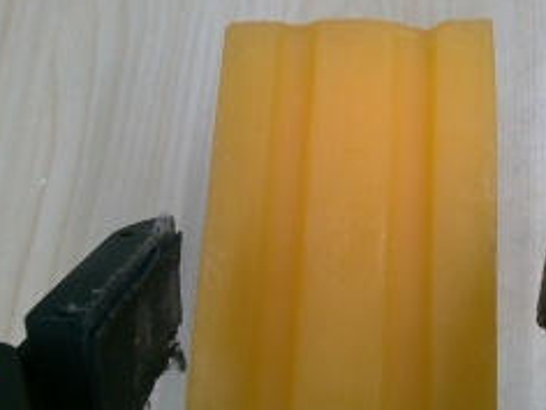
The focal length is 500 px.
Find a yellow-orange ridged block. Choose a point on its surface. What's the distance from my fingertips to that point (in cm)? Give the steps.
Where the fingertips would meet: at (359, 249), depth ≈ 11.4 cm
Yellow-orange ridged block: at (345, 346), depth ≈ 11.3 cm
Ahead = object depth − fingertip depth = 11.3 − 11.4 = -0.1 cm
Right of the fingertips ≈ -0.3 cm
Down from the fingertips ≈ 2.2 cm
Total distance = √(ahead² + right² + down²) = √((-0.1)² + (-0.3)² + 2.2²) = 2.2 cm
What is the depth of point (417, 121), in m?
0.123
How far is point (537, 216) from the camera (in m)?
0.200
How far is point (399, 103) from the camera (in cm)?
12.4
